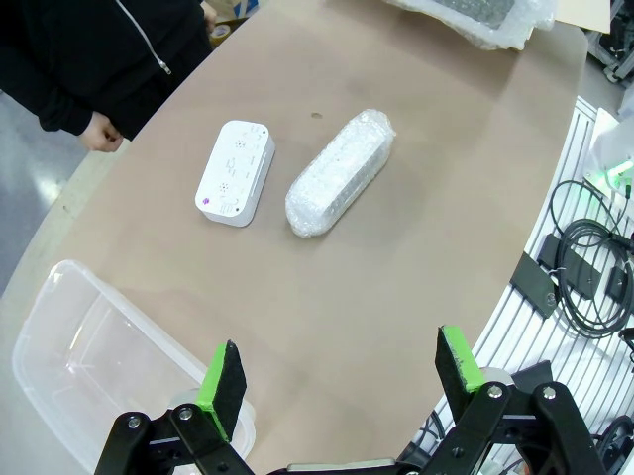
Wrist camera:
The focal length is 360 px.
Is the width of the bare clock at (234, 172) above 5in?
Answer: No
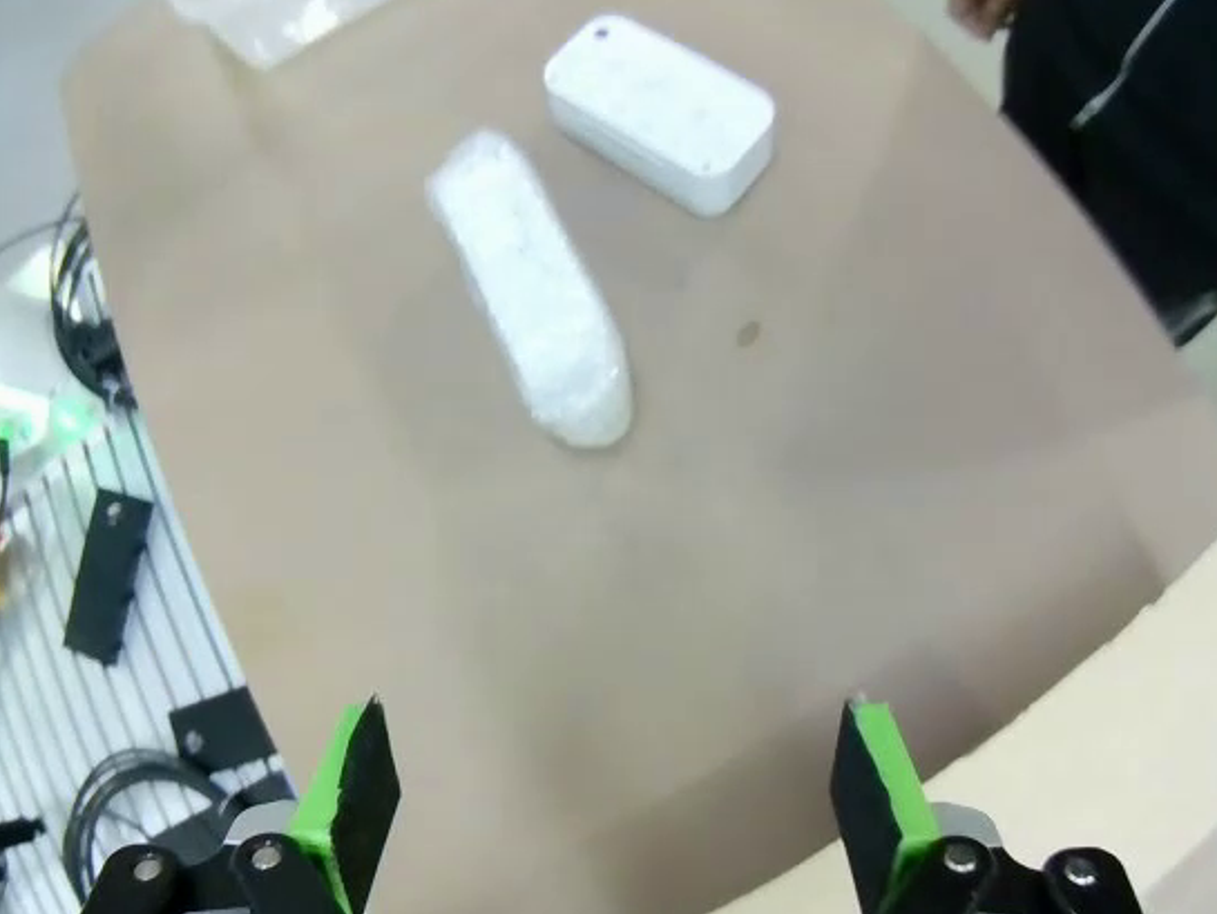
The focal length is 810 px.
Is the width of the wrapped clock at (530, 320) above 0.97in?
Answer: Yes
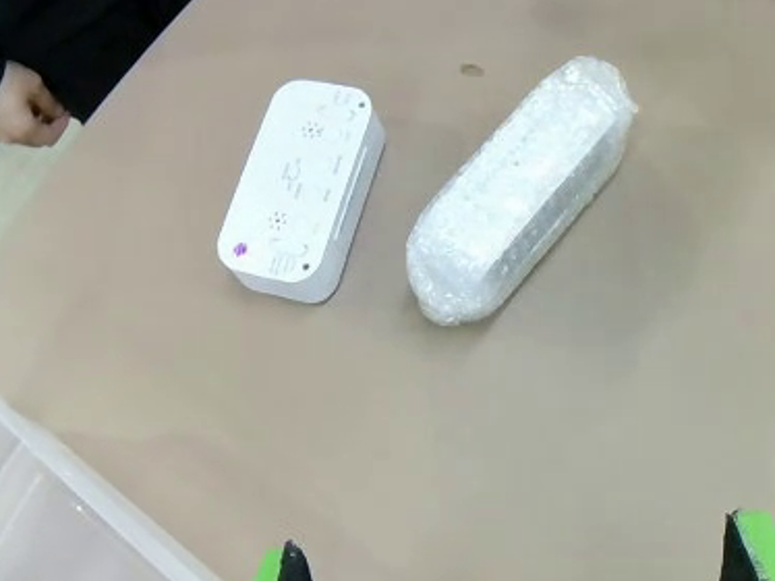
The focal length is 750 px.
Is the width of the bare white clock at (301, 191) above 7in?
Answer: No
